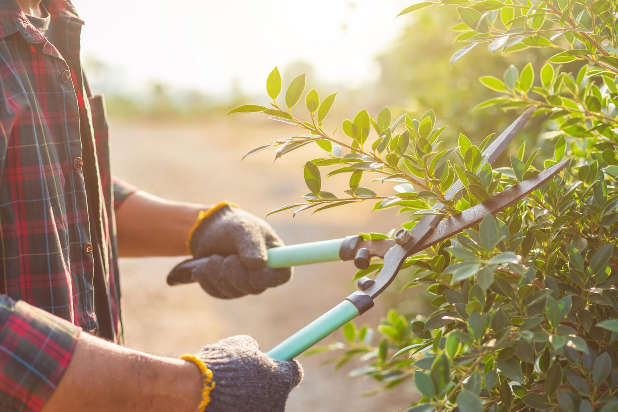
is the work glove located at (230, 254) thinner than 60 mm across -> no
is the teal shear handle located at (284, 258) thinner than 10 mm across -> no
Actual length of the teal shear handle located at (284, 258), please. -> 228 mm
